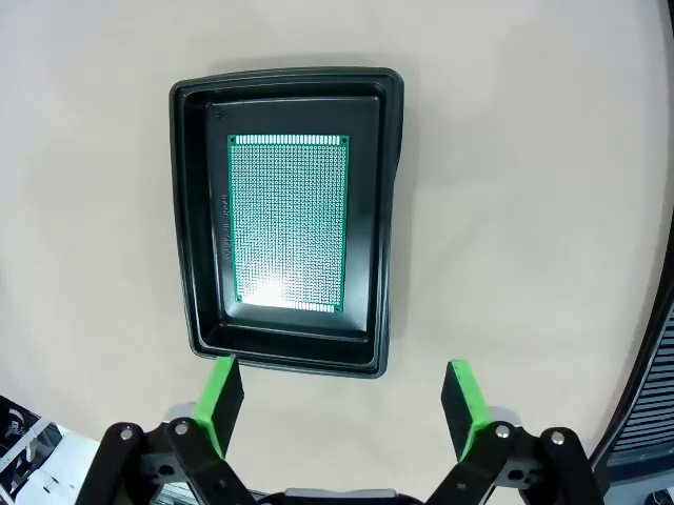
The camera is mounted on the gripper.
(1) Tell me the distance from the viewpoint to the spot at pixel [447, 209].
[1] 22.8 cm
[2] 32.1 cm
Solution: [1] 22.8 cm
(2) Tell me which of the spot at pixel [14, 325] and the spot at pixel [642, 205] sits nearer to the lens.
[1] the spot at pixel [14, 325]
[2] the spot at pixel [642, 205]
Solution: [2] the spot at pixel [642, 205]
(3) i need the depth for the spot at pixel [339, 301]
[1] 25.9 cm
[2] 13.0 cm
Solution: [1] 25.9 cm
(4) Determine the additional camera distance of the spot at pixel [62, 388] over the spot at pixel [563, 263].
[1] 14.1 cm
[2] 22.5 cm
[3] 8.9 cm
[4] 35.8 cm
Solution: [1] 14.1 cm
(5) Depth of the spot at pixel [528, 322] from the viewer?
[1] 11.5 cm
[2] 50.8 cm
[3] 24.2 cm
[4] 5.5 cm
Solution: [3] 24.2 cm
(6) how far away is the spot at pixel [642, 205] from the spot at pixel [447, 209]
[1] 31.5 cm
[2] 14.9 cm
Solution: [2] 14.9 cm
